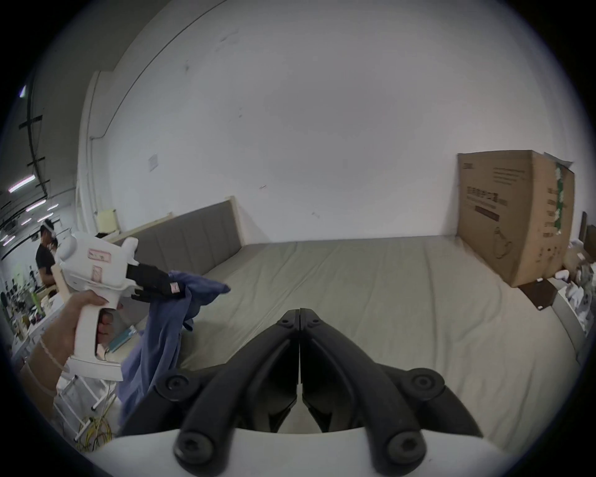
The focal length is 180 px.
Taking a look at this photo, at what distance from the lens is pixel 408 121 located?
719mm

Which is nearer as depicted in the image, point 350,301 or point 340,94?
point 350,301

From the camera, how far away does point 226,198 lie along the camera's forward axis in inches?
49.58

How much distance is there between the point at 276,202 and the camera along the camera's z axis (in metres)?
1.147

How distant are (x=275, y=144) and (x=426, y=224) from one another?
1059 millimetres

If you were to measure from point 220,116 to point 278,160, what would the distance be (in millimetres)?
624

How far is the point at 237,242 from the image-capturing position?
1.224 m

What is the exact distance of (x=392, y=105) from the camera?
71.2 cm

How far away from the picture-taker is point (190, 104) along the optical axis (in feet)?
3.471

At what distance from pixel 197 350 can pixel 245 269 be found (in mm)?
520

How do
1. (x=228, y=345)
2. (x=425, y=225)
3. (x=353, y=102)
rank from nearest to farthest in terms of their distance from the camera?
(x=228, y=345)
(x=353, y=102)
(x=425, y=225)

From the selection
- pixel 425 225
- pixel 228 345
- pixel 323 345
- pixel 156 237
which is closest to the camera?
pixel 323 345

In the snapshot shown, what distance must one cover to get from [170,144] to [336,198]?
1.639 meters

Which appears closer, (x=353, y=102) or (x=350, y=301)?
(x=350, y=301)

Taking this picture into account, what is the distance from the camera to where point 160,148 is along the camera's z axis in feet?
4.325

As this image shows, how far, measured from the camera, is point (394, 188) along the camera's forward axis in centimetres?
88.7

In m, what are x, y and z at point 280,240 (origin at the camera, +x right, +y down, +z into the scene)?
(-0.123, 0.014, 1.238)

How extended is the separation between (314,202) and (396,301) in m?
0.751

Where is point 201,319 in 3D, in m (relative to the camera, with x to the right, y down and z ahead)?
(-0.352, 0.292, 0.539)

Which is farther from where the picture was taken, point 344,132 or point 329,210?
point 329,210

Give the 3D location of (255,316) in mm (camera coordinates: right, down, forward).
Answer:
(-139, 256, 534)

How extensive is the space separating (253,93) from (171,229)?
1.013 meters

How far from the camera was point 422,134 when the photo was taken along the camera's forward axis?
0.719 m
